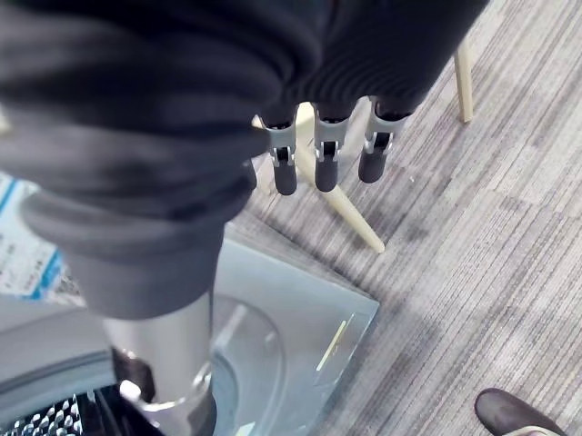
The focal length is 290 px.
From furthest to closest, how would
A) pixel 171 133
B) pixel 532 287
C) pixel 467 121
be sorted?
1. pixel 467 121
2. pixel 532 287
3. pixel 171 133

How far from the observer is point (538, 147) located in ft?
1.62

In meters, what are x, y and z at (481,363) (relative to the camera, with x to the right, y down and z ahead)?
(0.317, 0.205, 0.446)

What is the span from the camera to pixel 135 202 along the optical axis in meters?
0.05

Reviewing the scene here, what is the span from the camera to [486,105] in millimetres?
556

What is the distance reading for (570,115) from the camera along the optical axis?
19.02 inches

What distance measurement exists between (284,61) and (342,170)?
660 mm

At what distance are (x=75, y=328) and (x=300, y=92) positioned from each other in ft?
0.56

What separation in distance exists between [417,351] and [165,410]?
51.8 centimetres

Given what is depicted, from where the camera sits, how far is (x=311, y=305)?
1.057 feet

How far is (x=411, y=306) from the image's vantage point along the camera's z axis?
0.52 meters

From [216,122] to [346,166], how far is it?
0.67 m

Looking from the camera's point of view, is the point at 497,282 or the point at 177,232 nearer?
the point at 177,232

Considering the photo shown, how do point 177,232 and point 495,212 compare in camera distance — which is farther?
point 495,212

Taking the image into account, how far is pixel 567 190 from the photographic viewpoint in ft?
1.50

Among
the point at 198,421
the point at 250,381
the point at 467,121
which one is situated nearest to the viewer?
the point at 198,421

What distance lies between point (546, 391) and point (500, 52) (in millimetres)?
618

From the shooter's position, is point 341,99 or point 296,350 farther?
point 296,350

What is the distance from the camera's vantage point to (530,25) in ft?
1.83

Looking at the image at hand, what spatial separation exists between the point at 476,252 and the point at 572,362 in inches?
7.63

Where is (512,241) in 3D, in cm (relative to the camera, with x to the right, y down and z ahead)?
(38.8, 1.5, 47.4)

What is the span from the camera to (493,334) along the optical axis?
44.9 cm

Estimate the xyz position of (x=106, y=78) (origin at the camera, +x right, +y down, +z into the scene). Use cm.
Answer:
(-2.4, -2.2, 4.1)
